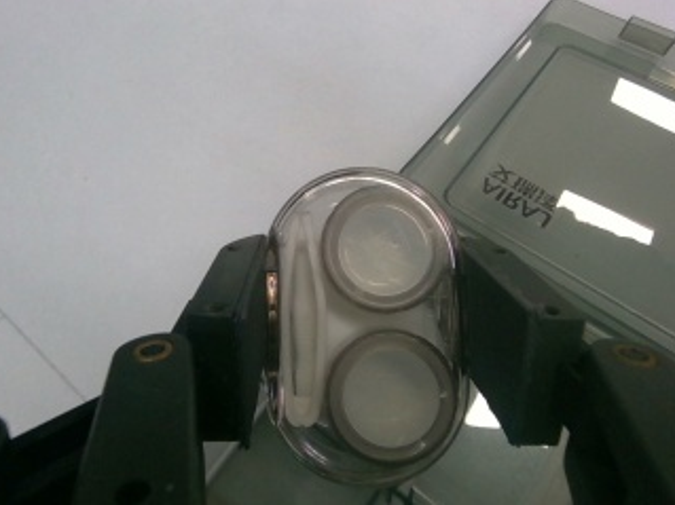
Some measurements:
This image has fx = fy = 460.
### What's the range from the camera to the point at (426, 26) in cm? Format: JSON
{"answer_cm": 21.9}

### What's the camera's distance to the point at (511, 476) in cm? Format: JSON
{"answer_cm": 14.6}

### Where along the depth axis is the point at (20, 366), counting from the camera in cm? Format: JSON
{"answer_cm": 16.7}

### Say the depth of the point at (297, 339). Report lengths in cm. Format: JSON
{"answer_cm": 7.8}

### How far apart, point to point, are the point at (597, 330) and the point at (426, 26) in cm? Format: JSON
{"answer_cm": 15.4}

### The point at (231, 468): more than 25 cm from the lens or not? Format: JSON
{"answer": false}

